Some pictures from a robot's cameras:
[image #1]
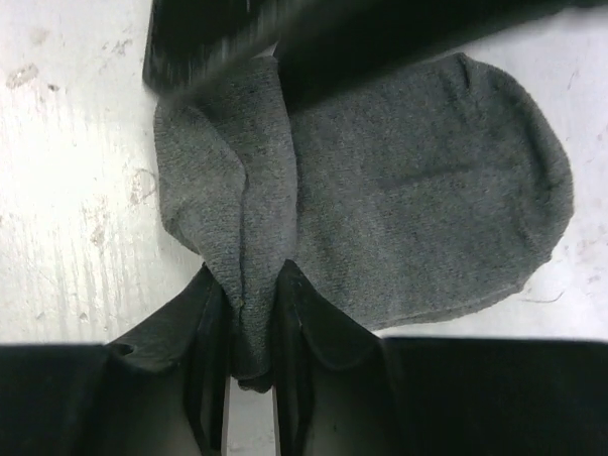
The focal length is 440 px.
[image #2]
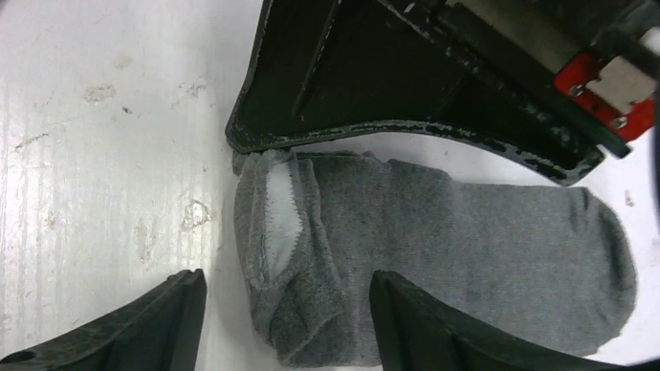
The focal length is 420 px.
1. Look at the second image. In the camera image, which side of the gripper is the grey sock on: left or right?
right
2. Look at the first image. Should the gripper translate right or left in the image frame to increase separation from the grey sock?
left
